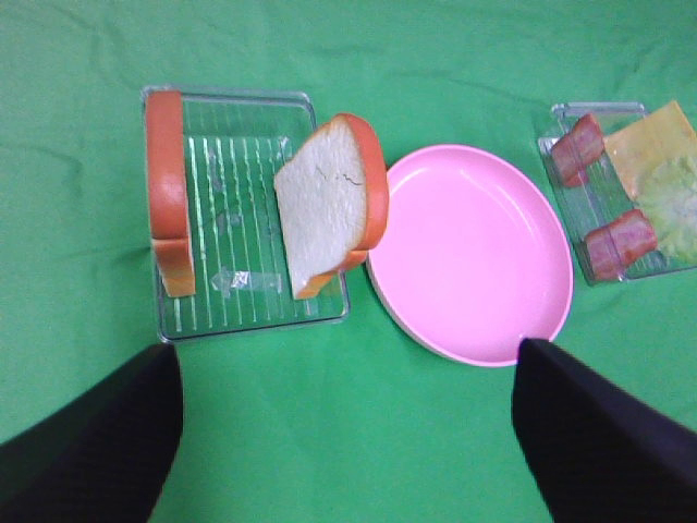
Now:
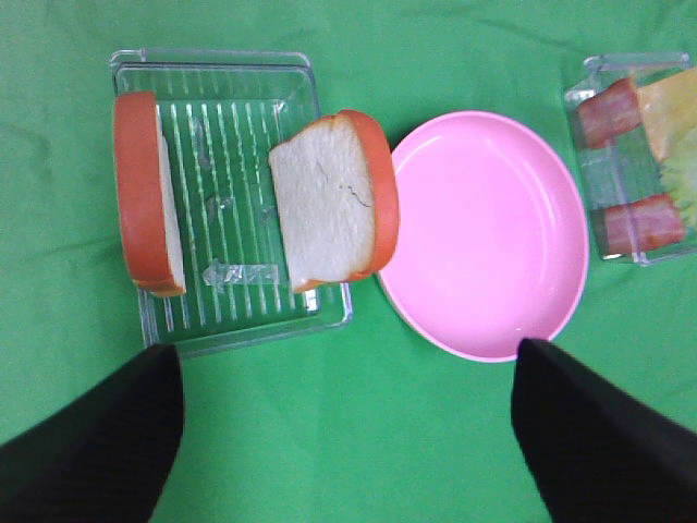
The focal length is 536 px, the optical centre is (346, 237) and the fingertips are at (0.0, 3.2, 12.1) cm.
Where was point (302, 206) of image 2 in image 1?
[303, 212]
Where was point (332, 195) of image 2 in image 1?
[330, 189]
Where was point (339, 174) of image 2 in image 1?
[335, 167]
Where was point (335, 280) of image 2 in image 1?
[334, 267]
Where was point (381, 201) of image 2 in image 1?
[372, 178]
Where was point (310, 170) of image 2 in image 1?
[310, 176]
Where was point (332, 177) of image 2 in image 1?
[329, 173]
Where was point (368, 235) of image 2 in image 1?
[361, 210]
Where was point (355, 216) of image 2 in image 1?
[350, 198]
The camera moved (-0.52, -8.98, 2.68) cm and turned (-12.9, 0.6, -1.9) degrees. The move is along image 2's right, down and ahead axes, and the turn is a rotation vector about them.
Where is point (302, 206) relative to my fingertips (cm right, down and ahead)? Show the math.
Same point in image 1: (303, 212)
Lens distortion: small
Corrected for the turn = (303, 212) rotated by (12.9, -0.6, 1.9) degrees = (299, 86)
Parallax in y = 86 - 206 = -120 px
Pixels from centre = 86 - 237 = -151 px
Depth = (focal length * move down - pixels from centre * move ahead) / parallax = (536 * (-8.98) - (-151) * 2.68) / (-120) = (-4813.28 - (-404.68)) / (-120) = -4408.6 / (-120) = 36.7 cm
Right of the camera = (x - centre x) * depth / focal length = (302 - 346) * 36.7 / 536 = -3.0 cm
Down from the camera = (y - centre y) * depth / focal length = (206 - 237) * 36.7 / 536 = -2.1 cm
From the fingertips = (right, down, depth) - fingertips = (-3.0, -2.1, 36.7) - (0.0, 3.2, 12.1) = (-3.0, -5.3, 24.6) cm
Between the fingers? no
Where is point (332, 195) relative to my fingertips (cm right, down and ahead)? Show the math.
Same point in image 1: (330, 189)
Lens distortion: small
Corrected for the turn = (330, 189) rotated by (12.9, -0.6, 1.9) degrees = (327, 62)
Parallax in y = 62 - 195 = -133 px
Pixels from centre = 62 - 237 = -175 px
Depth = (focal length * move down - pixels from centre * move ahead) / parallax = (536 * (-8.98) - (-175) * 2.68) / (-133) = (-4813.28 - (-469)) / (-133) = -4344.28 / (-133) = 32.7 cm
Right of the camera = (x - centre x) * depth / focal length = (332 - 346) * 32.7 / 536 = -0.9 cm
Down from the camera = (y - centre y) * depth / focal length = (195 - 237) * 32.7 / 536 = -2.6 cm
From the fingertips = (right, down, depth) - fingertips = (-0.9, -2.6, 32.7) - (0.0, 3.2, 12.1) = (-0.9, -5.8, 20.6) cm
Between the fingers? no
